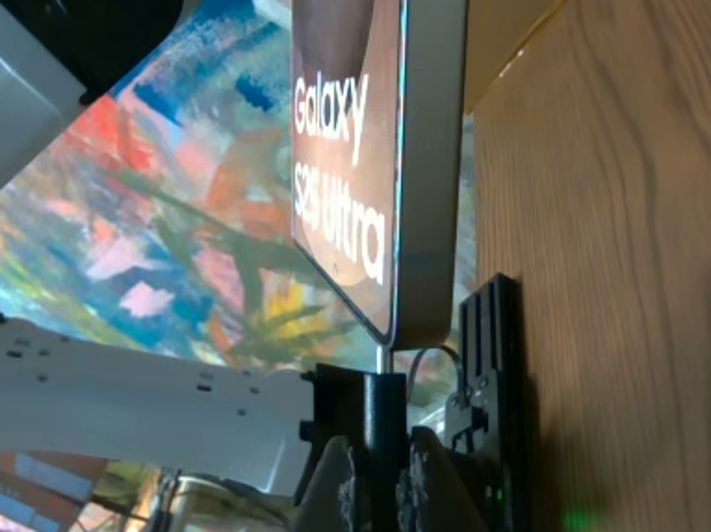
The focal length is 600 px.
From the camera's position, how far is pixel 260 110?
2.937 feet

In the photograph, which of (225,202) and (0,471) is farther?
(0,471)

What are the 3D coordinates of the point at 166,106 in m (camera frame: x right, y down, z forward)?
(-0.288, -0.243, 0.917)

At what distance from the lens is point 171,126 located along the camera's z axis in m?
0.944

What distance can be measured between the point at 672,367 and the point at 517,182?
302mm

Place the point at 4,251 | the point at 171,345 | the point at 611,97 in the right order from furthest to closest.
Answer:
the point at 171,345 → the point at 4,251 → the point at 611,97

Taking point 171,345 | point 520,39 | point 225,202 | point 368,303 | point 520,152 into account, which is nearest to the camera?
point 368,303

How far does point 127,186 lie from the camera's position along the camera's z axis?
1056 millimetres

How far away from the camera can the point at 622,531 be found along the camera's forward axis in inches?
13.32

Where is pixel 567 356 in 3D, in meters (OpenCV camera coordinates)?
(0.156, 0.067, 0.441)

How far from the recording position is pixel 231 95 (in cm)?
88.6

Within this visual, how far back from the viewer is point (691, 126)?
41.9 centimetres

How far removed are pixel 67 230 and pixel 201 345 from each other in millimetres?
401

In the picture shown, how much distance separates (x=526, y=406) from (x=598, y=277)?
0.369 feet

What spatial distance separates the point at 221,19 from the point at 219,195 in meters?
0.323

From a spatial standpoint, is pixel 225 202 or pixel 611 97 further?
pixel 225 202

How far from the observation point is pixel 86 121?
0.959m

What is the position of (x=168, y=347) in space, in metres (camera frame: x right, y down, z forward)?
(-0.441, 0.192, 1.427)

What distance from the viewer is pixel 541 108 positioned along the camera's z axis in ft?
2.078

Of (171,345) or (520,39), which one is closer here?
(520,39)

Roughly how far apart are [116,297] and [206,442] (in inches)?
41.54

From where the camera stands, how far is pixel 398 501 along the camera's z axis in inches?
3.02

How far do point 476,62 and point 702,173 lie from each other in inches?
17.07
